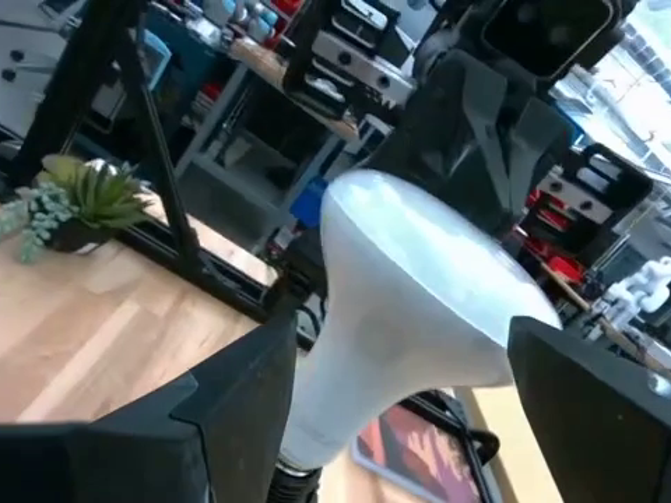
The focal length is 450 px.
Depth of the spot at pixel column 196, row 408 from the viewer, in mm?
63 millimeters
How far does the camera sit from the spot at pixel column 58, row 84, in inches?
20.9 inches
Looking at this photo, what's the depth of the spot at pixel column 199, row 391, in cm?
6.7 centimeters
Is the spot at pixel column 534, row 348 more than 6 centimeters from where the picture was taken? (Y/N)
Y
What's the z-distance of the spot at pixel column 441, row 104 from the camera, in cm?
19.3 centimeters
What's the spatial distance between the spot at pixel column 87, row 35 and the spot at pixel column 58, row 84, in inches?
2.7 inches
